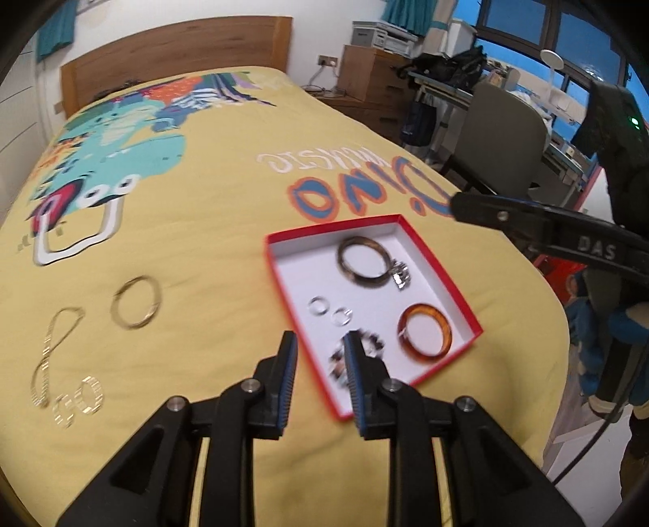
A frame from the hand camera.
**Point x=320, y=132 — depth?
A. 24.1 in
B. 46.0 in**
A

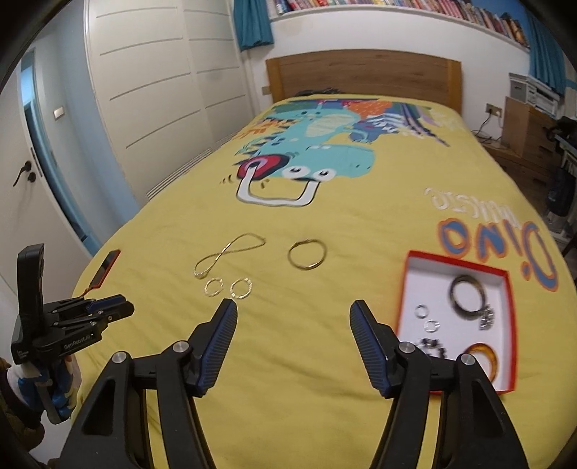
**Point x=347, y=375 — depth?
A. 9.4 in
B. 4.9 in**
A

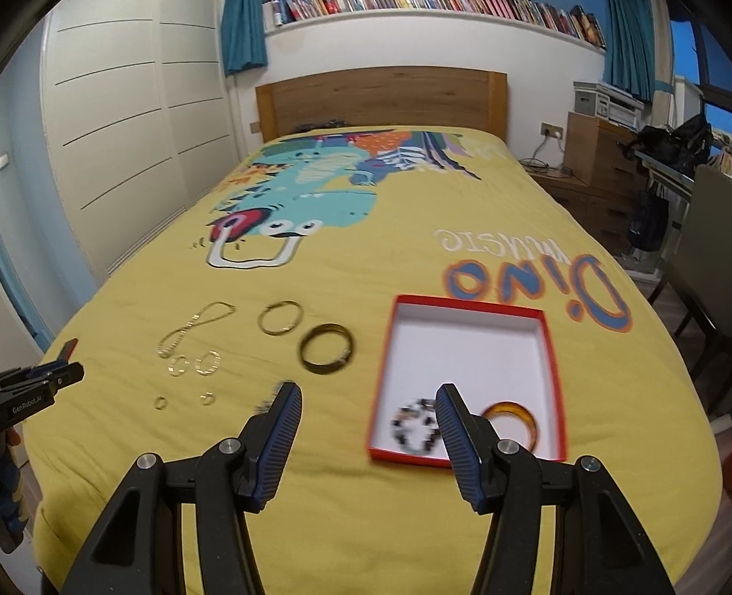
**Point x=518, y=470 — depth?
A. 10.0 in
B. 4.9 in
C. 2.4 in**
C

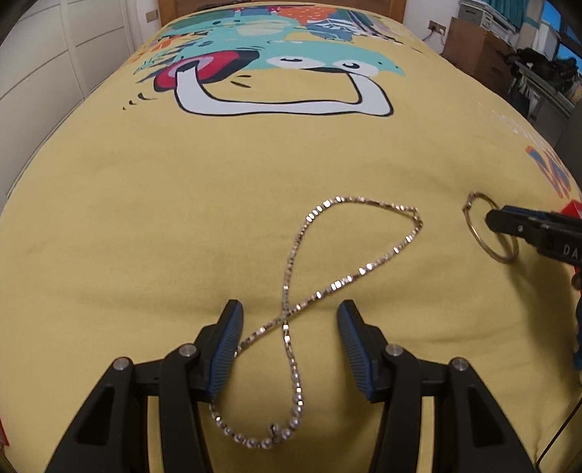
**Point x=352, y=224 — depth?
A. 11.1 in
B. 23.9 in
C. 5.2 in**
C

